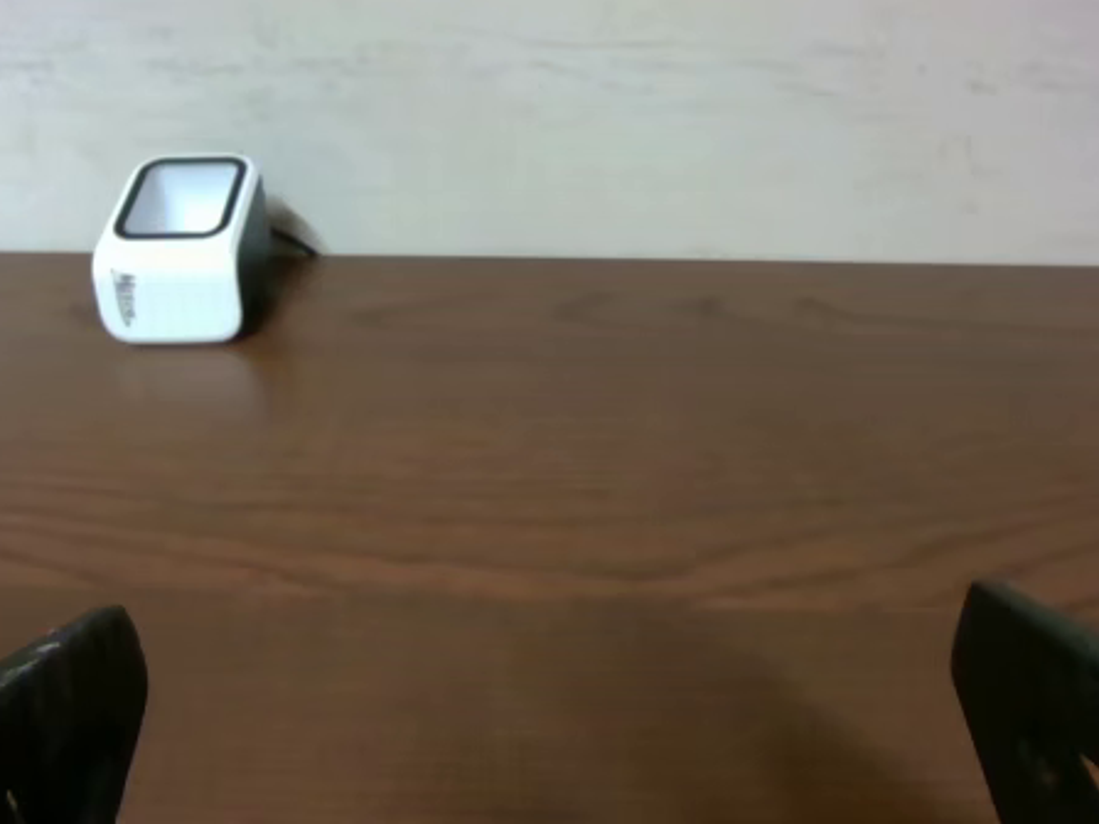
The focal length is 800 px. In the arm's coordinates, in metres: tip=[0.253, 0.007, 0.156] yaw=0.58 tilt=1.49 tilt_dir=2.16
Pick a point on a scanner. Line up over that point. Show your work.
Scanner: at (183, 252)
Where the gripper would land: below the picture
Offset right in the picture ≈ -0.211 m
Offset up in the picture ≈ 0.379 m
Picture right, in the arm's axes = (cos(yaw), sin(yaw)) = (cos(0.58), sin(0.58)) = (0.836, 0.548)
Picture up, in the arm's axes = (-sin(yaw), cos(yaw)) = (-0.548, 0.836)
Move = offset right * picture right + offset up * picture up = -0.211 * (0.836, 0.548) + 0.379 * (-0.548, 0.836) = (-0.384, 0.201) m
Target = tip + move = (0.253, 0.007) + (-0.384, 0.201) = (-0.131, 0.208) m
Distance to move = sqrt((-0.384)^2 + 0.201^2) = 0.433 m
Lined up to begin with (within 0.02 m)? 0.433 >= 0.02, so no
